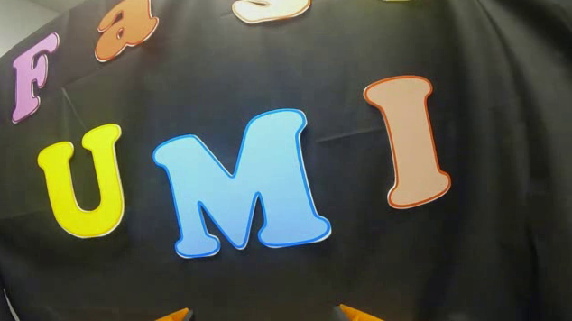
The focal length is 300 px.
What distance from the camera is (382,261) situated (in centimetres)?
56.3

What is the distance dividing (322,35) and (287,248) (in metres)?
0.531

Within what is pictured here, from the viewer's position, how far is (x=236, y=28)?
60.6 centimetres

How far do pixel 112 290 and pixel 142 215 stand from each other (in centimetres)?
26.0

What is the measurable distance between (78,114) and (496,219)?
1066 mm

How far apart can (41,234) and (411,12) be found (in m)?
1.201

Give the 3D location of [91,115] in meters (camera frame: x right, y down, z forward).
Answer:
(-0.484, -0.143, 0.603)

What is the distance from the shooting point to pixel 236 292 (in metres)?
0.563

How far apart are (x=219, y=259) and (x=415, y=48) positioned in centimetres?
70.0

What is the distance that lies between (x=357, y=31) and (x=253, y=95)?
0.977 feet

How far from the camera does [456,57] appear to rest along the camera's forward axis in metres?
0.566

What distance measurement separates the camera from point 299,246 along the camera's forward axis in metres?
0.564

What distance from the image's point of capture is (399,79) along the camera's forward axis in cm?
57.4

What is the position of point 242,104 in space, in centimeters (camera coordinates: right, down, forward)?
(-8.9, -13.5, 58.7)

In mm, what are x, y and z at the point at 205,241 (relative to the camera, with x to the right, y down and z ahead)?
(-169, 191, 567)

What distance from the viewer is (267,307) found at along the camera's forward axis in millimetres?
561

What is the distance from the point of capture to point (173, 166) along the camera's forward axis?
0.579 m

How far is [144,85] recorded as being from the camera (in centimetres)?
60.3
